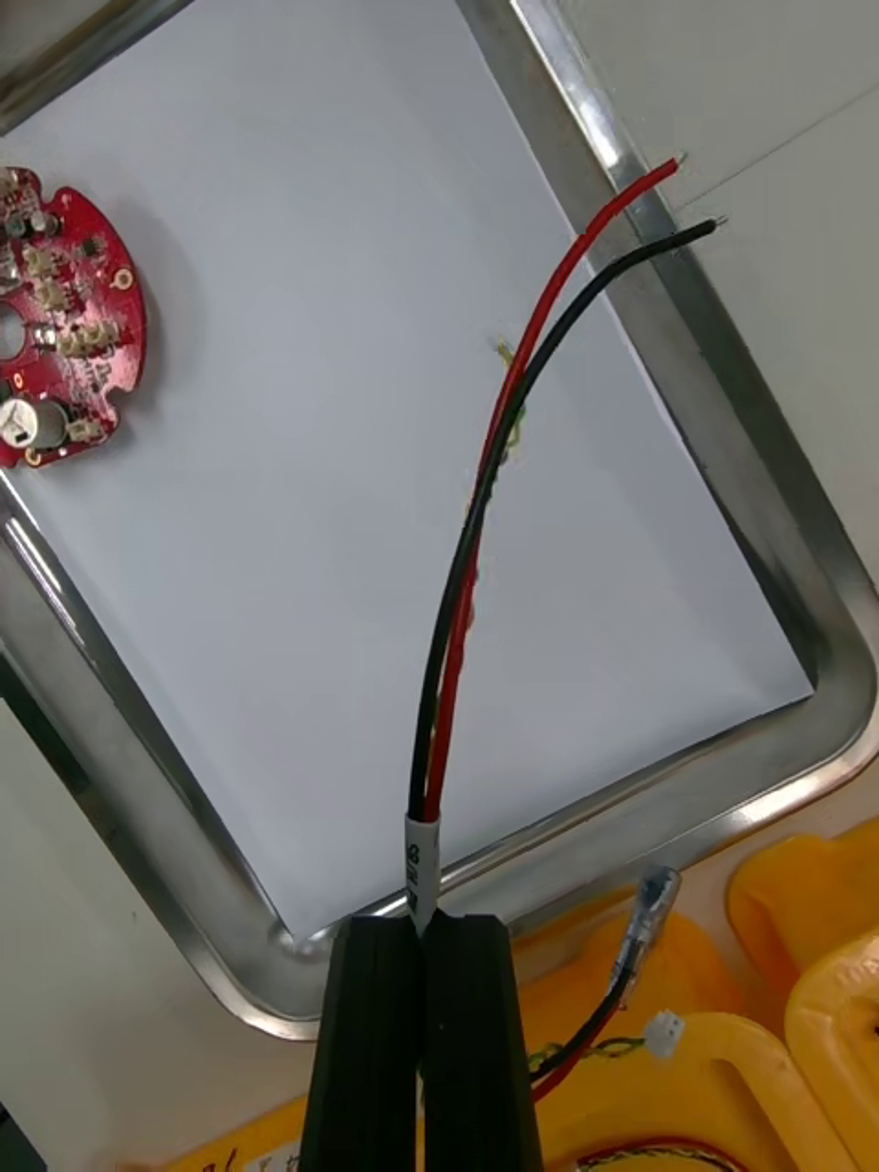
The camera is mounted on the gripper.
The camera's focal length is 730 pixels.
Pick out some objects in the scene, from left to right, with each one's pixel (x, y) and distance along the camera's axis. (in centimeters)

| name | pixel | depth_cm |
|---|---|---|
| metal tray | [63, 676] | 24.8 |
| red circuit board | [72, 282] | 23.1 |
| white paper sheet | [332, 215] | 23.5 |
| yellow plastic bin | [731, 1097] | 27.9 |

